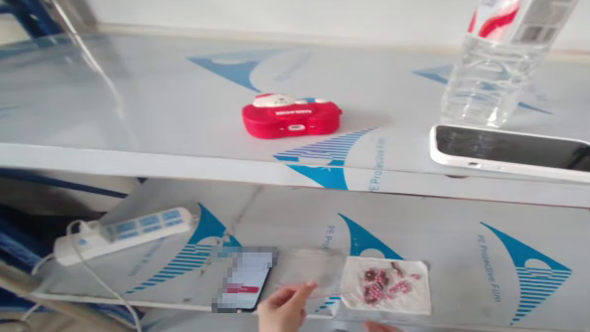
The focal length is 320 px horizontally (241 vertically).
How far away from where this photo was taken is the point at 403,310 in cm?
52.5

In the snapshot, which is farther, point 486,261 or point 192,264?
point 192,264

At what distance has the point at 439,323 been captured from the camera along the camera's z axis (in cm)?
49.8

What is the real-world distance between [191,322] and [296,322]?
63.4 cm

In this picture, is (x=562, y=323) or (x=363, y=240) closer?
(x=562, y=323)

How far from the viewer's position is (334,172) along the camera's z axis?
0.834 feet

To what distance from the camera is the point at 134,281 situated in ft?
2.187

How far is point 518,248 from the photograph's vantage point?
59.8 centimetres

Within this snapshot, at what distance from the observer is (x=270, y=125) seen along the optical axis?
288 millimetres

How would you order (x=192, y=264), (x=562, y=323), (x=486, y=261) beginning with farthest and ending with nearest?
1. (x=192, y=264)
2. (x=486, y=261)
3. (x=562, y=323)

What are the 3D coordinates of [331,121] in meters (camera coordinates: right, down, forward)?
(0.036, -0.054, 0.298)

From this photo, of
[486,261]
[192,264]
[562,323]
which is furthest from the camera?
[192,264]

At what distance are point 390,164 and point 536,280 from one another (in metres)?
0.573

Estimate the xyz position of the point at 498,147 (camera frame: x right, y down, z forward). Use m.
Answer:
(0.215, -0.027, 0.302)

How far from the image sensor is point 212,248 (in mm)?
714

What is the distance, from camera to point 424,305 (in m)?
0.525

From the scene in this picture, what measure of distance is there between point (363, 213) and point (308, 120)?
1.795ft

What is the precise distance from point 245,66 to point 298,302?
17.63 inches

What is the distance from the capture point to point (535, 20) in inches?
7.95

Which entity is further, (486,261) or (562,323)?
(486,261)

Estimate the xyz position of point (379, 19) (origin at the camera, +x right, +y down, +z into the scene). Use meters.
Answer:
(0.161, -0.363, 0.599)

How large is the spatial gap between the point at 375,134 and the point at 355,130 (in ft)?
0.070

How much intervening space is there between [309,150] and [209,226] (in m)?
0.575
